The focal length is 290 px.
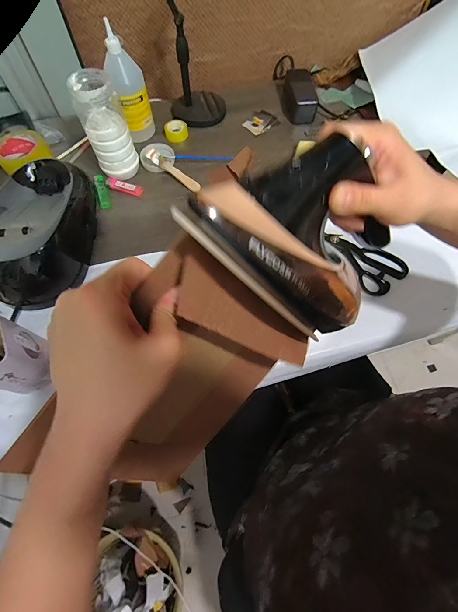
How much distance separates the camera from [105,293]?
169 millimetres

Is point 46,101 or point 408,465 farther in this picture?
point 46,101

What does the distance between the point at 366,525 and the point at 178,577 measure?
0.71 m

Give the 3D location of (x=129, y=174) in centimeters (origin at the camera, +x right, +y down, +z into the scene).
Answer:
(-20.4, -26.9, 59.4)

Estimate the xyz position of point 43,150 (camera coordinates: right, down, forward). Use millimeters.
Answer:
(-380, -318, 595)

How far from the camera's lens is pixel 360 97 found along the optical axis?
28.06 inches

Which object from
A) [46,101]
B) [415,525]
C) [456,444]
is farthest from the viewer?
[46,101]

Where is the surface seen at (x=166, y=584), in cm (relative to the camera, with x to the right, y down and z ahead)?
(-14.3, 63.4, 66.3)

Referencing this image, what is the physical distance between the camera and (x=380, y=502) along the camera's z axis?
0.714 ft

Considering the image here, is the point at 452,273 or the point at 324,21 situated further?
the point at 324,21

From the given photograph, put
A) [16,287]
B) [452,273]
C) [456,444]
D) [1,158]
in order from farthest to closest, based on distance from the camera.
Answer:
[1,158], [452,273], [16,287], [456,444]

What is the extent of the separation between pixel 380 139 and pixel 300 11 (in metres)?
0.69

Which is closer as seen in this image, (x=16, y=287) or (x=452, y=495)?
(x=452, y=495)

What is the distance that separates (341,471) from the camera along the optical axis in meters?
0.26

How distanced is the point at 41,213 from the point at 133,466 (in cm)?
44.4

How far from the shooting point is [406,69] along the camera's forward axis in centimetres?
69.9

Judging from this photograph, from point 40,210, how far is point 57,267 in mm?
117

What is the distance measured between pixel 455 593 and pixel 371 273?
424 millimetres

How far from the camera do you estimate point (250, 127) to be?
67.0 centimetres

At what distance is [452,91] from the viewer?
2.260 ft

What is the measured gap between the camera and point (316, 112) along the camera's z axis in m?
0.68

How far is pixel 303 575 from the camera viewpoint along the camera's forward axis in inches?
8.04

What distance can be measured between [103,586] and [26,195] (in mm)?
928
